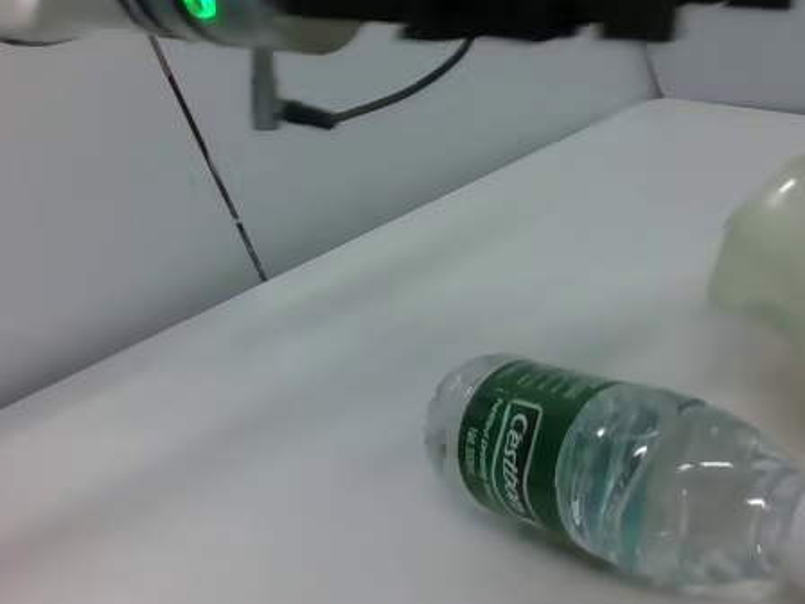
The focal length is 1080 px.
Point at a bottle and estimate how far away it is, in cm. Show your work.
Location: (642, 475)
Endpoints: (624, 570), (702, 402)
Apparent size = √((702 - 624)² + (570 - 402)²) = 185 px
Actual size ≈ 5.9 cm
Distance = focal length × actual size / apparent size = 1080 × 5.9 / 185 = 34.4 cm
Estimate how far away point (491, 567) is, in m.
0.41
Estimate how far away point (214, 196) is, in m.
0.82
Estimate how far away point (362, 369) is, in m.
0.61
